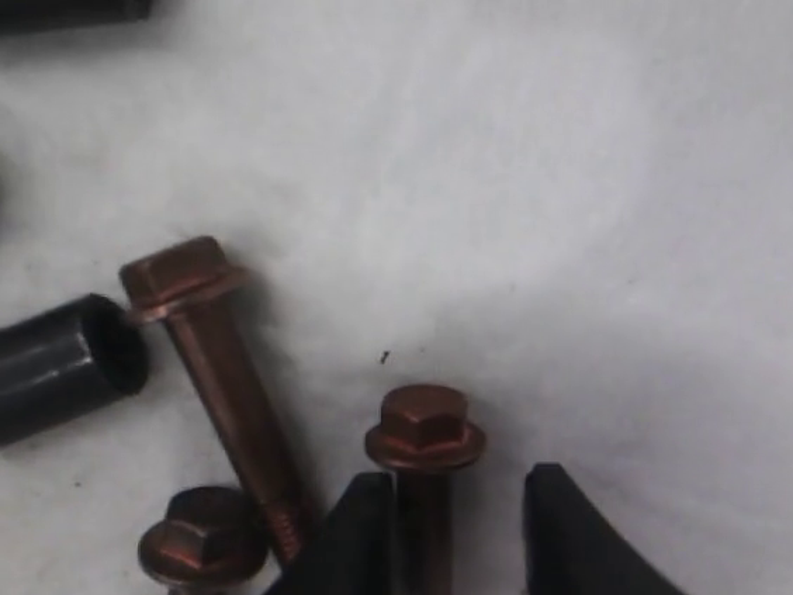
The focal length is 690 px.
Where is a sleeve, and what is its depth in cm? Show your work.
Pixel: (63, 366)
Edge pixels: (41, 314), (81, 416)
Size in pixels = √((81 − 41)² + (416 − 314)²) = 110 px
Real size ≈ 1.6 cm
Distance = focal length × real size ÷ size in pixels = 690 × 1.6 ÷ 110 = 10.0 cm
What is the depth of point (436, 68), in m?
0.113
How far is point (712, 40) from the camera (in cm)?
11.6
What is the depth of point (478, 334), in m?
0.121
